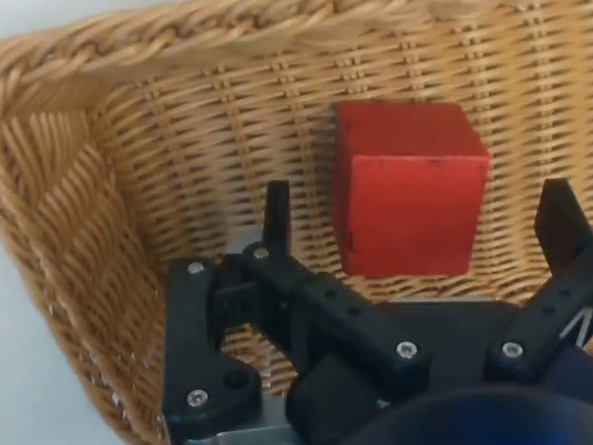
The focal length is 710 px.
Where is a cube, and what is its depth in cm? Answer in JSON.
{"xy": [407, 185], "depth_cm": 25.1}
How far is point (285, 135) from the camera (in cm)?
29.3
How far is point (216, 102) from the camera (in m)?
0.282
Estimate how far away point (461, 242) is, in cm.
26.7
